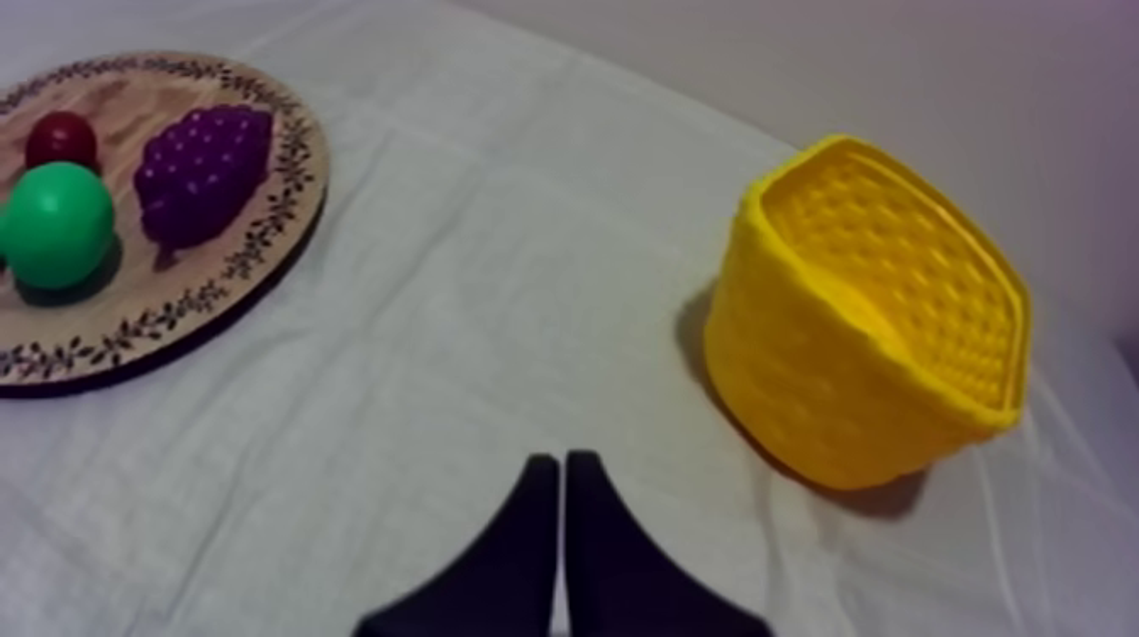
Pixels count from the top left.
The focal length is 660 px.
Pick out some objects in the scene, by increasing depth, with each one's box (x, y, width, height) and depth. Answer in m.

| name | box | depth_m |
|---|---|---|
| green ball | [0, 163, 114, 127] | 0.223 |
| round wooden board | [0, 53, 329, 342] | 0.258 |
| yellow basket | [705, 137, 326, 351] | 0.260 |
| red ball | [25, 112, 73, 57] | 0.267 |
| purple toy grapes | [134, 105, 139, 144] | 0.276 |

